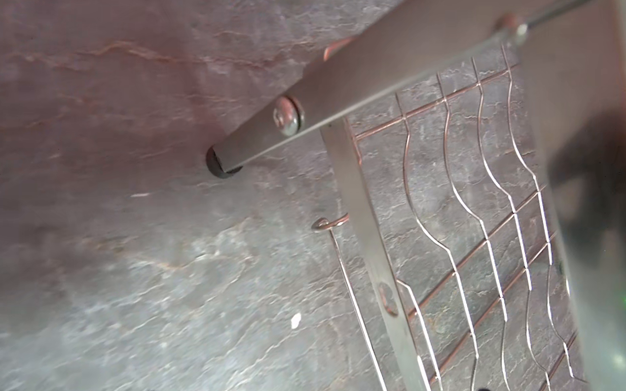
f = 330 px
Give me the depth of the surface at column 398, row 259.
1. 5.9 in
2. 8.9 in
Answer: 2.
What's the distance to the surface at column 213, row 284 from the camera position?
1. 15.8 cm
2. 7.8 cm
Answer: 1.
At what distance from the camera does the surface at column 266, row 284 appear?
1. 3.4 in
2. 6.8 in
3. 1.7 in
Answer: 2.
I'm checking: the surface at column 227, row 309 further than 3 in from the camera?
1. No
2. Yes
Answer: 2.
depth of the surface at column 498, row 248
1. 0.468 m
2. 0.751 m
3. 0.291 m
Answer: 3.
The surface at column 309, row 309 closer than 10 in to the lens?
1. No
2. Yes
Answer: 2.
